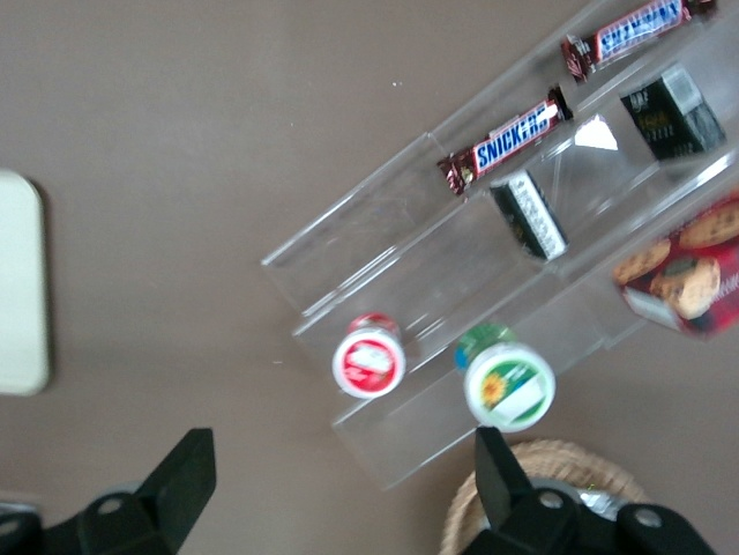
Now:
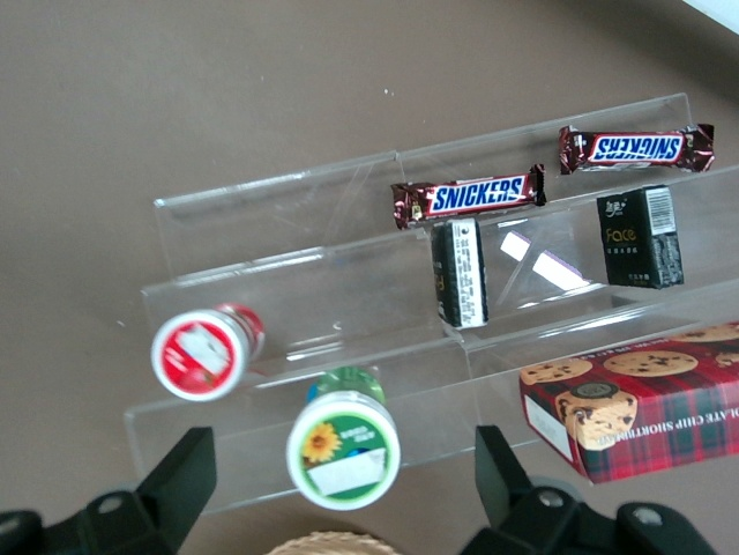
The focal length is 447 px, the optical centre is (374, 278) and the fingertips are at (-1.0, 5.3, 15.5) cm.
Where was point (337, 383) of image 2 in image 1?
[477, 343]
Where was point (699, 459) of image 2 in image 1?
out of view
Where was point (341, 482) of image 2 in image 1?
[518, 408]
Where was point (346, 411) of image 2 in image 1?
[500, 361]
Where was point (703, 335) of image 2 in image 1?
out of view
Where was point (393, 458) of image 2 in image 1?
[547, 377]
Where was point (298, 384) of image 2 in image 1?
[443, 354]
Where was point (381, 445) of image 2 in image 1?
[536, 372]
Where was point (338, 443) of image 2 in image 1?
[505, 383]
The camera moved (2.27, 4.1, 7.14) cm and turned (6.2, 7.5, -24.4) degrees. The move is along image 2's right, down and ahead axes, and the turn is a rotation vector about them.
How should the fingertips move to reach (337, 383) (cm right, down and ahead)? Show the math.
Same point in image 1: (477, 343)
Lens distortion: small
Without the rotation = (477, 343) rotated by (-6.2, -7.5, 24.4) degrees = (374, 416)
Shift in x = 374 - 337 = 37 px
Pixels from centre = 374 - 374 = 0 px
Depth = (focal length × move right - pixels from centre × move ahead) / shift = (447 × 2.27 - 0 × 7.14) / 37 = (1014.69 - 0) / 37 = 1014.69 / 37 = 27.4 cm
Right of the camera = (x - centre x) × depth / focal length = (337 - 374) × 27.4 / 447 = -2.3 cm
Down from the camera = (y - centre y) × depth / focal length = (383 - 278) × 27.4 / 447 = 6.4 cm
Offset = (right, down, depth) - fingertips = (-2.3, 6.4, 27.4) - (-1.0, 5.3, 15.5) = (-1.3, 1.1, 11.9) cm
Between the fingers? no
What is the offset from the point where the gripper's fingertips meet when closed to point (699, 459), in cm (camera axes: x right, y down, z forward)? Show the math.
Same point in image 1: out of view, so can't triangulate
Depth ≈ 22.5 cm
Right of the camera ≈ 16.6 cm
Down from the camera ≈ 9.3 cm
Offset = (right, down, depth) - fingertips = (16.6, 9.3, 22.5) - (-1.0, 5.3, 15.5) = (17.6, 4.0, 7.0) cm
Between the fingers? no
